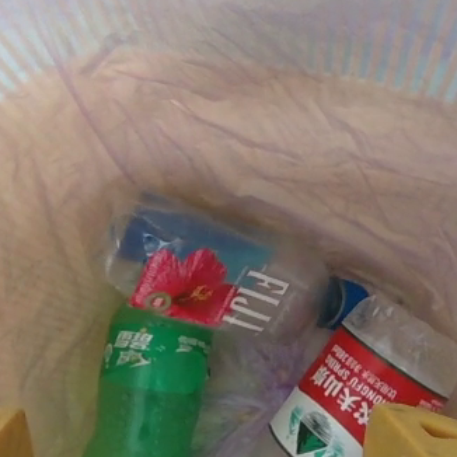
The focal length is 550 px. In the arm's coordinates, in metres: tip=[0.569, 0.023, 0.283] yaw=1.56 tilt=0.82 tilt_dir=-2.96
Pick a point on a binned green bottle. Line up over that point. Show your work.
Binned green bottle: pixel (147, 424)
Where the gripper would land: (277, 429)
Offset right in the image ≈ -0.070 m
Offset up in the image ≈ 0.003 m
Image right, in the arm's axes = (cos(yaw), sin(yaw)) = (cos(1.56), sin(1.56)) = (0.011, 1.000)
Image up, in the arm's axes = (-sin(yaw), cos(yaw)) = (-1.000, 0.011)
Move = offset right · image right + offset up · image up = -0.070 · (0.011, 1.000) + 0.003 · (-1.000, 0.011) = (-0.004, -0.070) m
Target = tip + move = (0.569, 0.023) + (-0.004, -0.070) = (0.565, -0.047) m
Length of the move = √((-0.004)² + (-0.070)²) = 0.070 m
Lined up before moving (within 0.02 m)? 0.070 ≥ 0.02, so no
